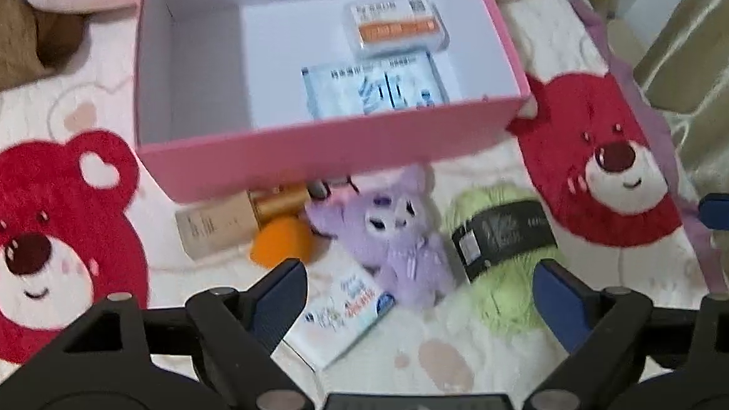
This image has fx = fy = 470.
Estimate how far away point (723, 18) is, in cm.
57.1
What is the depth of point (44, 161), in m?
0.308
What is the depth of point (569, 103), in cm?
45.4
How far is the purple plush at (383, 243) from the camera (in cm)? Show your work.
True size: about 8.9 cm
Endpoints: (366, 190), (405, 306)
Size in the image = sqrt((405 - 366)^2 + (306 - 190)^2) = 122 px
Depth = focal length * true size / size in the image = 470 * 8.9 / 122 = 34.3 cm
